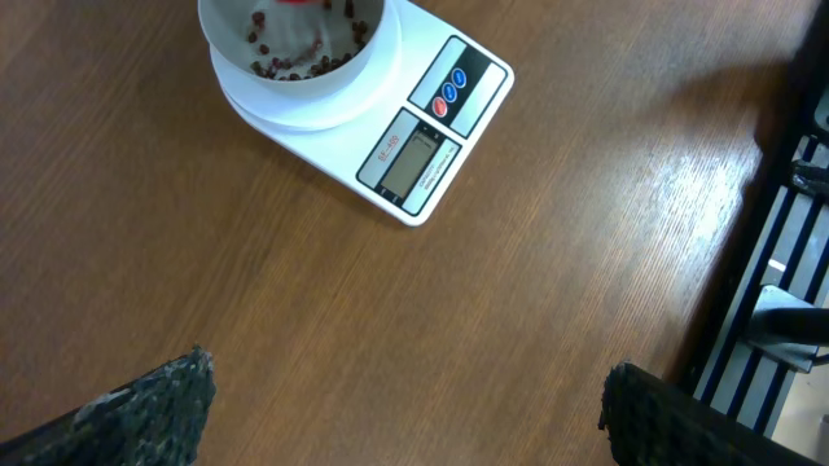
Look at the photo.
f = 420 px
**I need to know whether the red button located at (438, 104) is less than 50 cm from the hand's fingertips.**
Yes.

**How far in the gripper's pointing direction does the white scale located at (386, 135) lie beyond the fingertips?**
Approximately 250 mm.

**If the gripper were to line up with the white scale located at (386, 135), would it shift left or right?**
Left.

